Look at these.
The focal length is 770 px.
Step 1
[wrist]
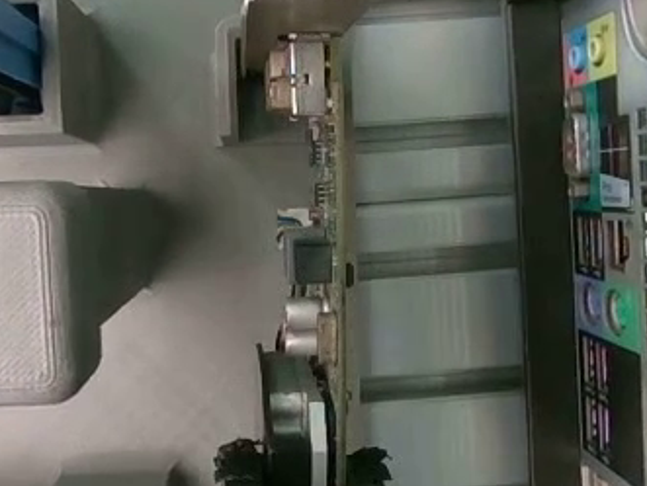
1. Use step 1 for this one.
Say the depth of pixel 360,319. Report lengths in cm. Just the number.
24.8
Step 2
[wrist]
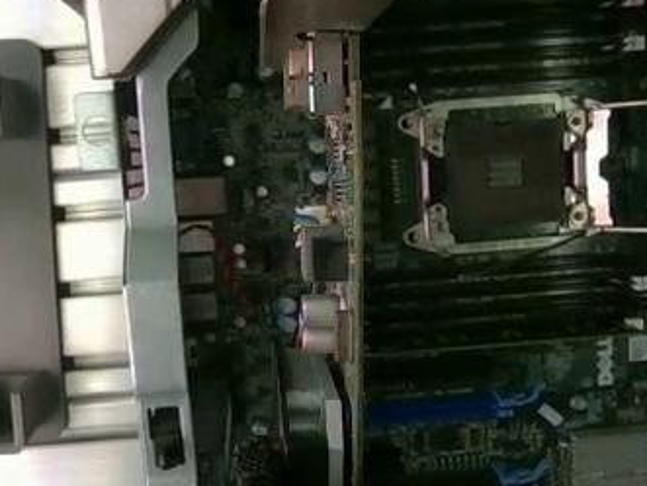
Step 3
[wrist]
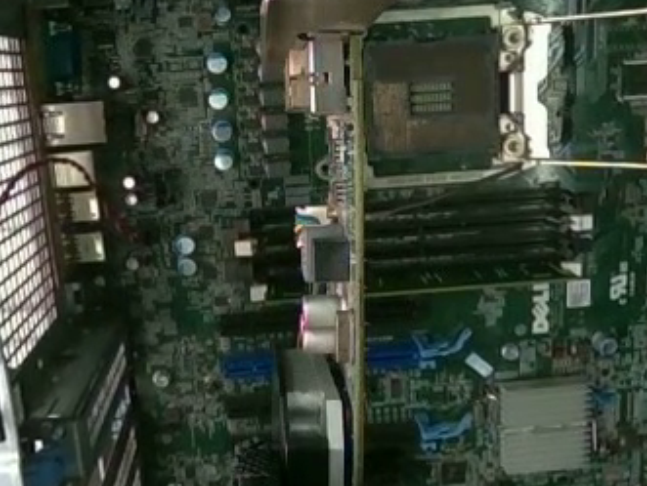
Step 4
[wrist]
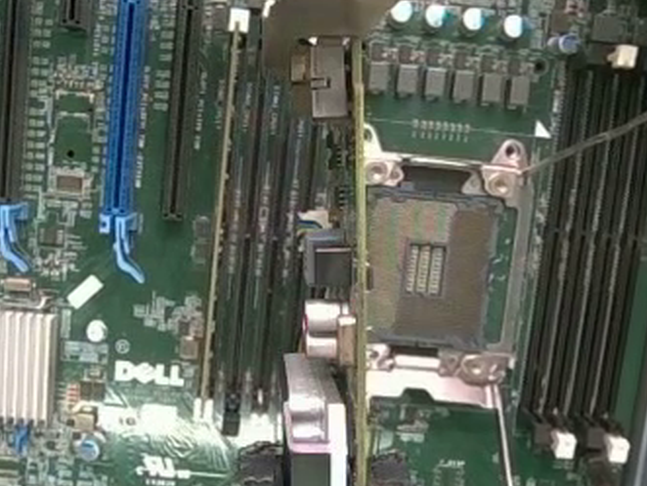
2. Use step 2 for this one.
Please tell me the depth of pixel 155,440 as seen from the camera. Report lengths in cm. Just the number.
23.5
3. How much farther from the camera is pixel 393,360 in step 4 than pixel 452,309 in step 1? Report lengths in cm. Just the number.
4.3
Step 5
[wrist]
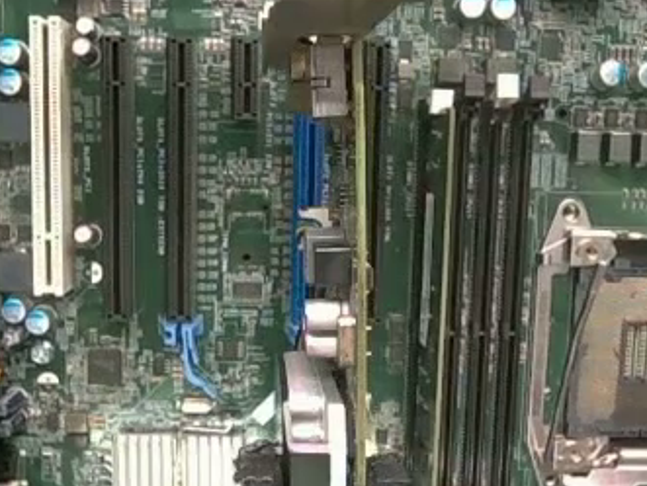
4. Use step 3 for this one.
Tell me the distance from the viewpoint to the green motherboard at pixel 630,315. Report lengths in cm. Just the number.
37.2
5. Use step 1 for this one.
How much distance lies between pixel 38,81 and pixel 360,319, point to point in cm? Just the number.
12.1
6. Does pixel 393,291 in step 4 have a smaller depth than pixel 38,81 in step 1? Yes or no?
no
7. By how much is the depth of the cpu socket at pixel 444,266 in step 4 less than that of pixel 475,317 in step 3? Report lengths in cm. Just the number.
7.1
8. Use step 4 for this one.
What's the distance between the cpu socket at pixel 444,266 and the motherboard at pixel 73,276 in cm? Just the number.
13.9
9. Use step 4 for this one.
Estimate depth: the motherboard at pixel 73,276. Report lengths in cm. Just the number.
28.3
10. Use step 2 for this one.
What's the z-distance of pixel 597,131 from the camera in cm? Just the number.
37.8
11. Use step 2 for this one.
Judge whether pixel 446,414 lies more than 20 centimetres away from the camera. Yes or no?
yes
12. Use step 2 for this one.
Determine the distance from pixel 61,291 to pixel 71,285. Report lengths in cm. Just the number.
0.6
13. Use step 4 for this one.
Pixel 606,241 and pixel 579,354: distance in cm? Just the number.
4.5
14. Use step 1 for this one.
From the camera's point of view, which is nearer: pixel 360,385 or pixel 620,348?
pixel 620,348
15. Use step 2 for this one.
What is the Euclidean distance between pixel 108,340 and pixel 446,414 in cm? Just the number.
17.9
